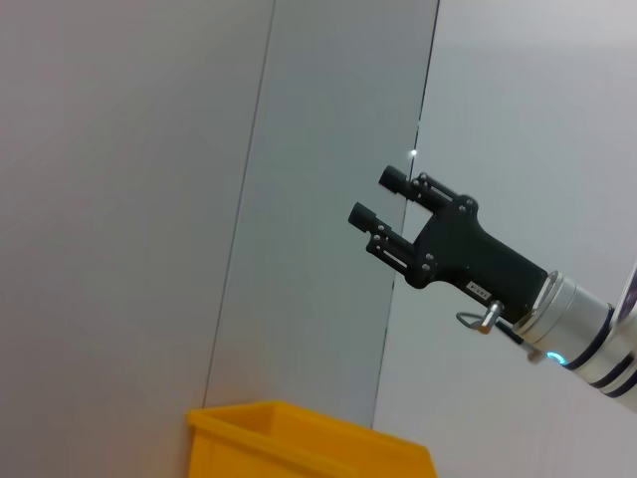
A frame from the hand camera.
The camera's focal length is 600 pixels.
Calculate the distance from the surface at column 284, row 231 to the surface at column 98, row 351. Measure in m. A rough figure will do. roughly 0.26m
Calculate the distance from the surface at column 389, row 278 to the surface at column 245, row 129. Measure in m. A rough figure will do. roughly 0.40m
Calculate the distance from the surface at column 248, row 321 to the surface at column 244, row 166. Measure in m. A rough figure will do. roughly 0.16m
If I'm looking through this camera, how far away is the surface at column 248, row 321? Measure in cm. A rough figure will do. Around 63cm.
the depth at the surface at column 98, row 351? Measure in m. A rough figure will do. Maybe 0.48m.
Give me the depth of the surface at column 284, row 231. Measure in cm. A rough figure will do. Depth: 67cm.
